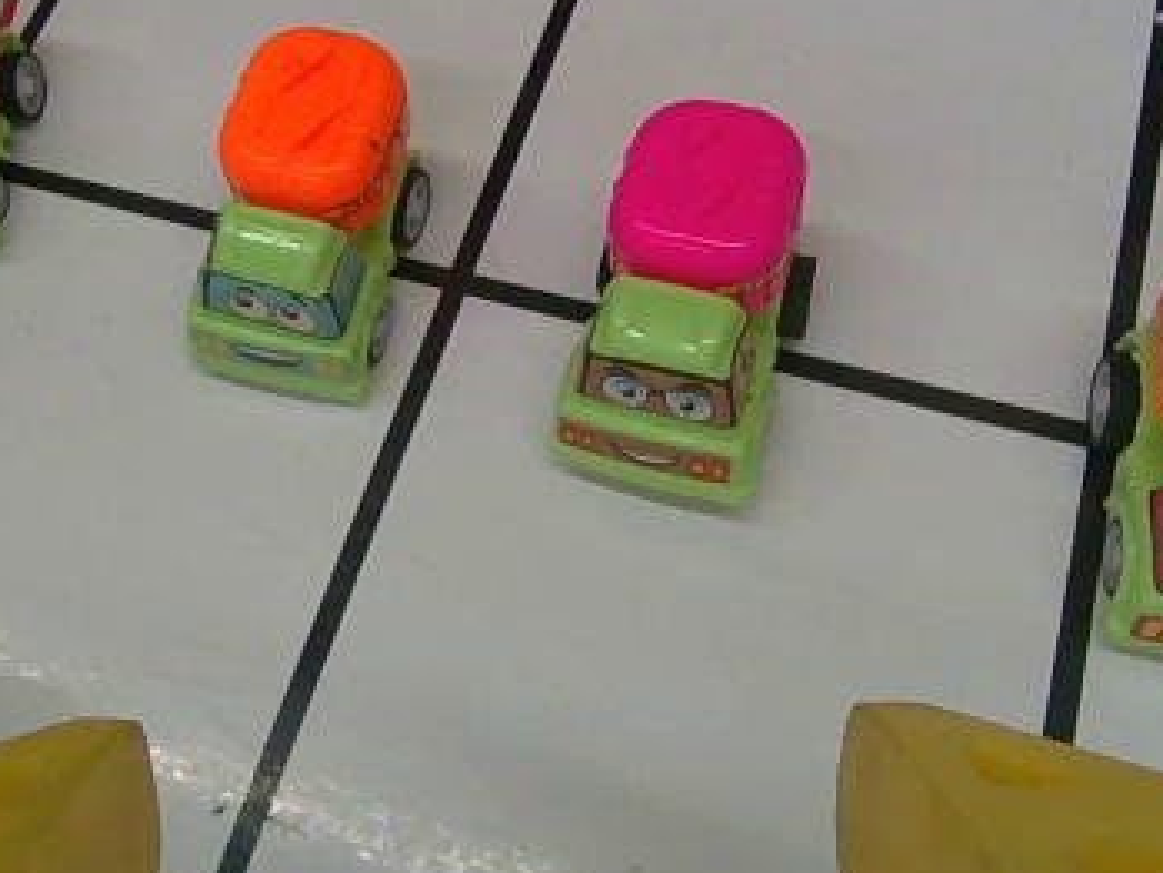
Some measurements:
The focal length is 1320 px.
the orange-topped vehicle @ (334, 191) longest visible dimension: 2 inches
the pink-topped truck @ (668, 398) size along longest axis: 2 inches
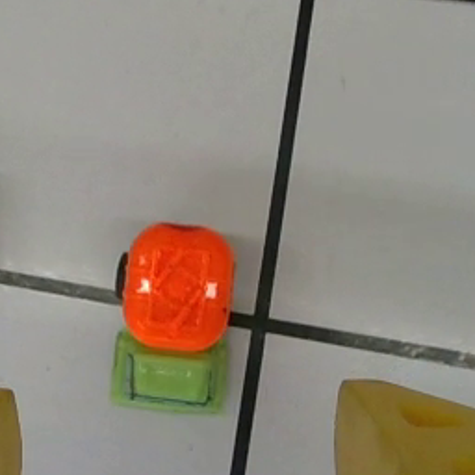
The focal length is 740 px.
the orange-topped car @ (173, 284) longest visible dimension: 2 inches
